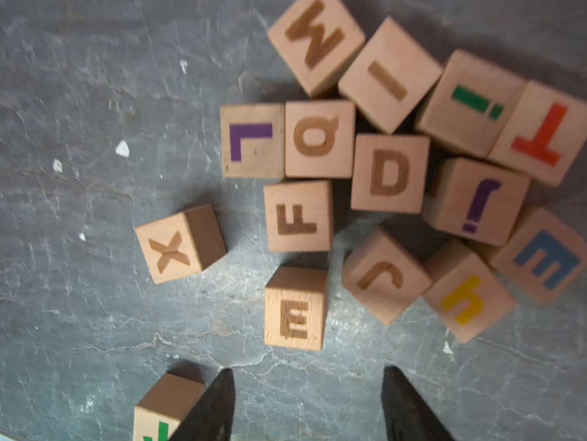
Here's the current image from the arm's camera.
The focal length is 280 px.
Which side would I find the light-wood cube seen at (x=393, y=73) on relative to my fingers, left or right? right
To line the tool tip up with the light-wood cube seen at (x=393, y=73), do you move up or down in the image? up
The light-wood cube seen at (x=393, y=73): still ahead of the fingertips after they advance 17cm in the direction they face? no
